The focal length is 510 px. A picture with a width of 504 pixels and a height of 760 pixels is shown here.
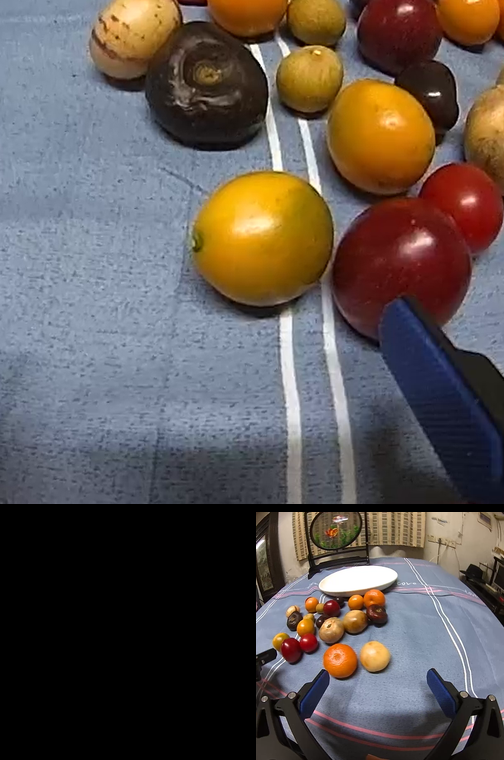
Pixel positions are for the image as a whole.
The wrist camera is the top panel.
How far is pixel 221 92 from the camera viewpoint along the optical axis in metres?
0.172

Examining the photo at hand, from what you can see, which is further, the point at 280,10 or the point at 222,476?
the point at 280,10

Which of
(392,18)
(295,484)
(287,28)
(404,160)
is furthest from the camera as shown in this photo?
(287,28)

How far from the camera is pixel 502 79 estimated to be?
19.9 centimetres

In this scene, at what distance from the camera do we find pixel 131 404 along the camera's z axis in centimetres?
13.2

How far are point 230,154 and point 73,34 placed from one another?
10.0 cm

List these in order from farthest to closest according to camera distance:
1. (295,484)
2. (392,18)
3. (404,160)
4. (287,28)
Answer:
(287,28) → (392,18) → (404,160) → (295,484)

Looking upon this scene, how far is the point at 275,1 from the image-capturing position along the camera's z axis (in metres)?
0.204

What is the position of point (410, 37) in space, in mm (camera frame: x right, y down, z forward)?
(71, -88, 198)

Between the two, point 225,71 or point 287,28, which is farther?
point 287,28

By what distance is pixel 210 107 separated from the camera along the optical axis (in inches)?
6.72

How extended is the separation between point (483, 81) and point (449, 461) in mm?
199

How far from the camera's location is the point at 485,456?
0.235 feet

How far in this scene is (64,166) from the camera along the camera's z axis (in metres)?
0.172

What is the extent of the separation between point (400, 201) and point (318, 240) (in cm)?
2.6

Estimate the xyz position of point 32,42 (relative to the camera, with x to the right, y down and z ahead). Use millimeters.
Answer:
(-100, -94, 203)

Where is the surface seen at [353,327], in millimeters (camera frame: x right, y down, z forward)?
(30, 23, 148)

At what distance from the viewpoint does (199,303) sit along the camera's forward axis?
0.154 m

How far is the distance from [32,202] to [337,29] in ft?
0.492

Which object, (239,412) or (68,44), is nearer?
(239,412)

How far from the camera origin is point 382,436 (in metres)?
0.132

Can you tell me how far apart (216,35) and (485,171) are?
0.115 meters

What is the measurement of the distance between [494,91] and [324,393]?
5.09 inches
